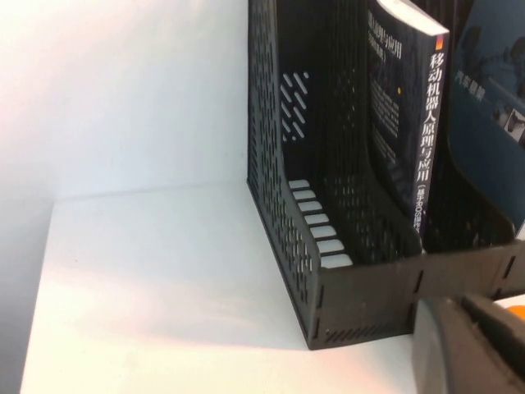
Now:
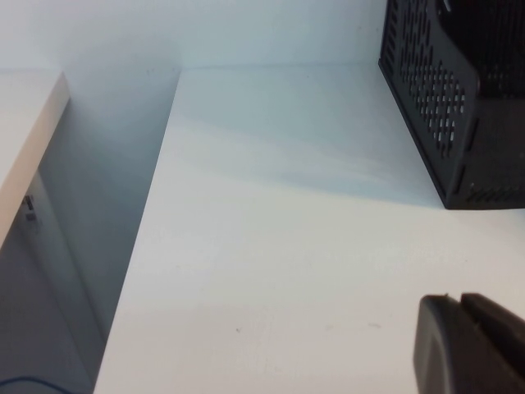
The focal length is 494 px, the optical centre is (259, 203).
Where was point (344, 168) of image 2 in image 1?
[219, 312]
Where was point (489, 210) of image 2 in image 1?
[344, 348]
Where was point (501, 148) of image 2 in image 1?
[346, 300]
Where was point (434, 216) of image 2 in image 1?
[298, 361]
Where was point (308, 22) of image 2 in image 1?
[177, 152]
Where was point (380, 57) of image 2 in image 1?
[247, 176]
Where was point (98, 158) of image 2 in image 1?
out of view
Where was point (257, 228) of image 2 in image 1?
out of view
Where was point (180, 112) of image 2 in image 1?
[54, 257]
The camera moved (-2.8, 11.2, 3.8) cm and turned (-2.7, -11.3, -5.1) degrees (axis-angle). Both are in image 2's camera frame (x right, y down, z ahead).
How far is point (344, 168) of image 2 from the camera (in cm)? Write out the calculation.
Same point in image 1: (219, 312)
Lens distortion: small
Corrected for the turn = (219, 312) rotated by (2.7, 11.3, 5.1) degrees = (308, 288)
Shift in y = 288 - 168 = 120 px
Pixels from centre = 288 - 203 = 85 px
Depth = (focal length * move down - pixels from centre * move ahead) / shift = (494 * 11.2 - 85 * 3.8) / 120 = (5532.8 - 323) / 120 = 5209.8 / 120 = 43.4 cm
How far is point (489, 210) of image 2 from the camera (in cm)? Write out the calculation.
Same point in image 1: (344, 348)
Lens distortion: small
Corrected for the turn = (344, 348) rotated by (2.7, 11.3, 5.1) degrees = (434, 342)
Shift in y = 342 - 210 = 132 px
Pixels from centre = 342 - 203 = 139 px
Depth = (focal length * move down - pixels from centre * move ahead) / shift = (494 * 11.2 - 139 * 3.8) / 132 = (5532.8 - 528.2) / 132 = 5004.6 / 132 = 37.9 cm
